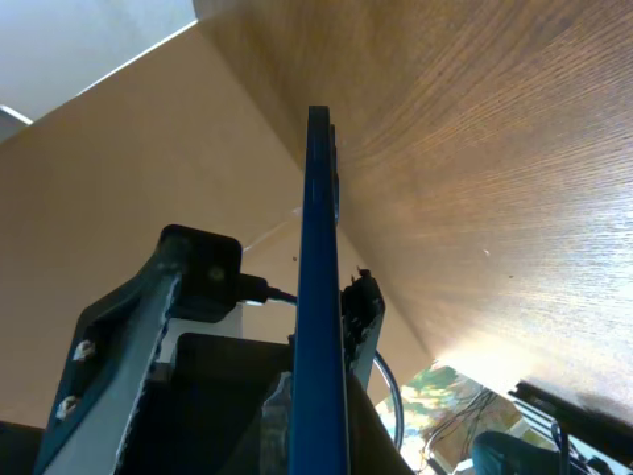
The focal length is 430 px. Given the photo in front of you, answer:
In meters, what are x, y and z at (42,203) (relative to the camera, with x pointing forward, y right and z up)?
(0.777, -0.493, 0.061)

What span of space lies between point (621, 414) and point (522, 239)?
178 millimetres

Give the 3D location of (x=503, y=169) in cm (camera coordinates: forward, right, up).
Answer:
(29.0, 12.8, 4.7)

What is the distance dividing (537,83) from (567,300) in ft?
0.577

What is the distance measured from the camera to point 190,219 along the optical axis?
2.651 feet

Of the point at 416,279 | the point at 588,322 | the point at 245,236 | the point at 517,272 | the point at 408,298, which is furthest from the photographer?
the point at 245,236

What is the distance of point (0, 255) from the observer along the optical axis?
765 millimetres

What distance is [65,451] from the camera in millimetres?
115

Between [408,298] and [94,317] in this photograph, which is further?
[408,298]

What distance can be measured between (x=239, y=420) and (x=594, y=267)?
23.7 cm

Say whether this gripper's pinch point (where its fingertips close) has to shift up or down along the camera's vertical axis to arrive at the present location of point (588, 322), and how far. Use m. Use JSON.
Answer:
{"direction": "down", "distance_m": 0.028}

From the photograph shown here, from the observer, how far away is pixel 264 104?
2.536 ft

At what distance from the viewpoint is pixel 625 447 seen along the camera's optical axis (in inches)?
14.08

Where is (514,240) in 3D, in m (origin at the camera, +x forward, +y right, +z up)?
(0.330, 0.155, -0.003)

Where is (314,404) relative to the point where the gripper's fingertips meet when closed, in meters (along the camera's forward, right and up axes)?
(-0.024, -0.002, 0.007)

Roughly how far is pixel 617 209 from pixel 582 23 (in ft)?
0.330

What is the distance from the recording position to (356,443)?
64 millimetres

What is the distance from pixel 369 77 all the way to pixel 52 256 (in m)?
0.682

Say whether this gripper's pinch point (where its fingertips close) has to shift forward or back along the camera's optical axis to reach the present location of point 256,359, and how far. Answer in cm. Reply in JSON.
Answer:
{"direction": "forward", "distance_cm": 9.4}

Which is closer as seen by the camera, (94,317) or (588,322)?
(94,317)

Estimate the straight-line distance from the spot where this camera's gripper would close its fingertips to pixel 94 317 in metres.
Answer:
0.087

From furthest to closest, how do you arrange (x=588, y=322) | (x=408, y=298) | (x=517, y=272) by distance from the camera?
(x=408, y=298)
(x=517, y=272)
(x=588, y=322)

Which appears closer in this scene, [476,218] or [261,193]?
[476,218]

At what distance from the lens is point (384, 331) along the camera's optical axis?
0.849 metres

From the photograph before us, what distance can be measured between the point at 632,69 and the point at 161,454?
0.779 feet

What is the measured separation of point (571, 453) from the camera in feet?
1.325

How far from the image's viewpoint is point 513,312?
408 millimetres
